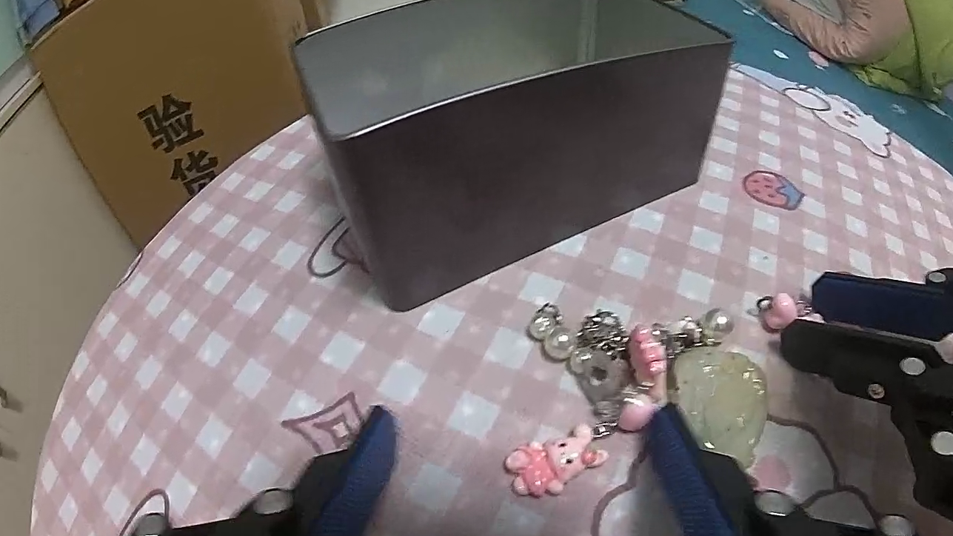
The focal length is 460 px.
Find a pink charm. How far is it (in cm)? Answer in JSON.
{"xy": [543, 466], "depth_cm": 11.4}
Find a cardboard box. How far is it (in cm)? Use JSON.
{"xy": [169, 75], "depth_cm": 48.8}
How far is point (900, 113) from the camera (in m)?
0.865
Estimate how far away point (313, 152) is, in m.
0.205
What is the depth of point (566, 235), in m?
0.166
